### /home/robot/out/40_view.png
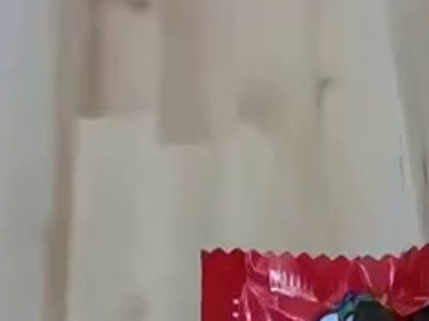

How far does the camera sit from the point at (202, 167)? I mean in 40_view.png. Approx. 32.1 centimeters
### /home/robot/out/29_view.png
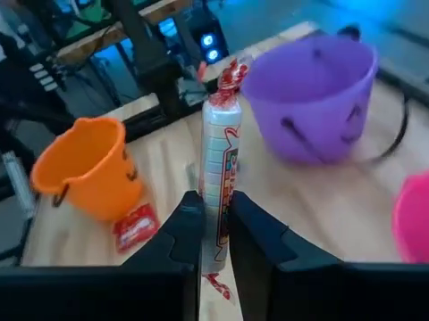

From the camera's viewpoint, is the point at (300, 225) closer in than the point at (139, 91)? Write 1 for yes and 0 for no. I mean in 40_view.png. 1
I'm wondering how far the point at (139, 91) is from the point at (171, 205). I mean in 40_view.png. Approx. 7.2 centimeters
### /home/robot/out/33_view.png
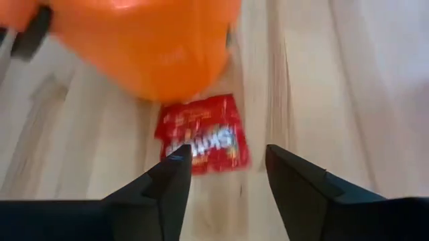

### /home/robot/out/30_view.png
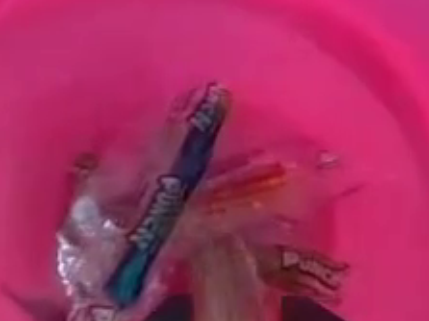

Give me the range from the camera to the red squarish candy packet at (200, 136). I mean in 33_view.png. Approx. 17.7 centimeters
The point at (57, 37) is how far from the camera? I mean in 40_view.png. Approx. 37.4 centimeters
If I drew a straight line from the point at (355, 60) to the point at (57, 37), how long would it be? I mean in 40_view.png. Approx. 17.1 centimeters
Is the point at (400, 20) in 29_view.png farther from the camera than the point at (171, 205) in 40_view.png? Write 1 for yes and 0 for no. 1
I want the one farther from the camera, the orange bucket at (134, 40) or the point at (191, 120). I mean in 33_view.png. The point at (191, 120)
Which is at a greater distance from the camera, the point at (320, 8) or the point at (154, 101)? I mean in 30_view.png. The point at (154, 101)
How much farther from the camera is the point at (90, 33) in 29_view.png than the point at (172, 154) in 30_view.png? 128.2 centimeters
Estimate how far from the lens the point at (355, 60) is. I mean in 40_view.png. Approx. 33.4 centimeters
